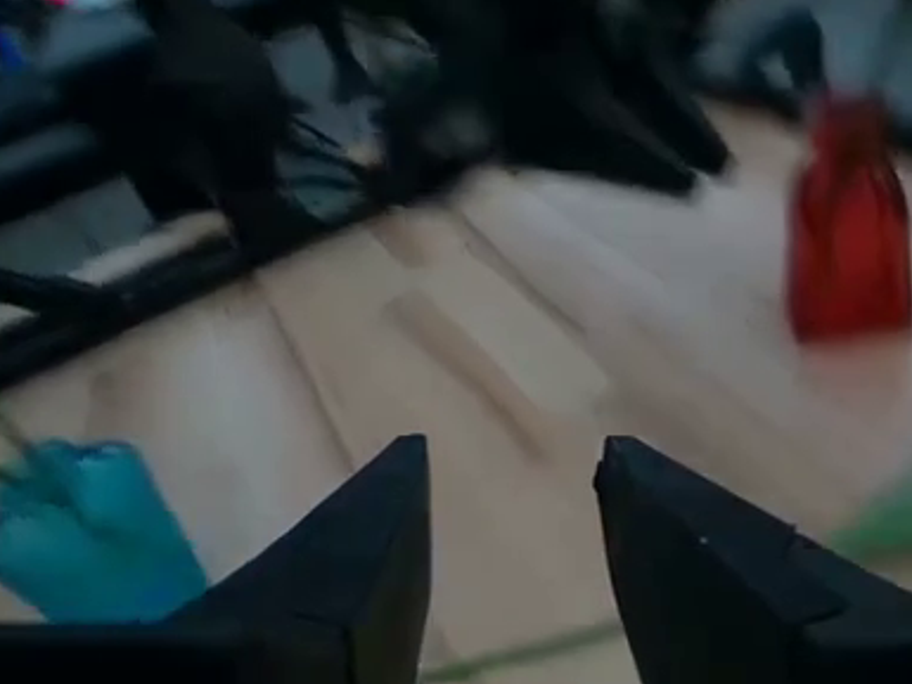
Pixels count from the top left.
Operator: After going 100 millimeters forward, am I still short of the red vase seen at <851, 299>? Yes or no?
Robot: Yes
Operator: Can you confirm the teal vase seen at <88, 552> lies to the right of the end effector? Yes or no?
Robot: No
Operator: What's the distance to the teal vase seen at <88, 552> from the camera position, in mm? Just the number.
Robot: 299
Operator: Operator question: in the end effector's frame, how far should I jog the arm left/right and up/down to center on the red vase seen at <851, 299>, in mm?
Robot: right by 173, down by 53
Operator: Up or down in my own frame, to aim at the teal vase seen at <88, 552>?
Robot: down
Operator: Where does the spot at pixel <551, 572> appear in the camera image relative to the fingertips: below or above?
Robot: Below
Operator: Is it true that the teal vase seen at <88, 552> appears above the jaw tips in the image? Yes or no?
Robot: No
